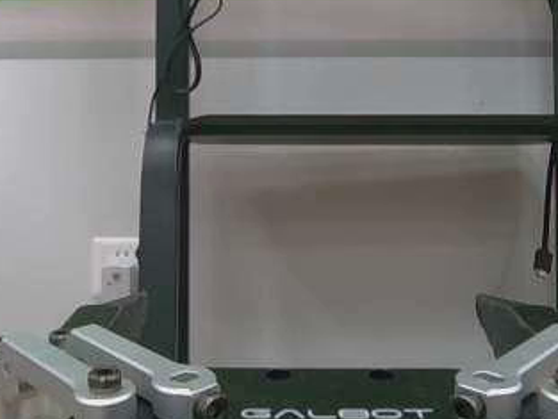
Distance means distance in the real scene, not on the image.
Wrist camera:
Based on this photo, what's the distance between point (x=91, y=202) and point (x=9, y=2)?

approx. 31.6cm

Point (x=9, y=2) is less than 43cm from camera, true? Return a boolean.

false

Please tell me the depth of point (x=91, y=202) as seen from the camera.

approx. 101.6cm

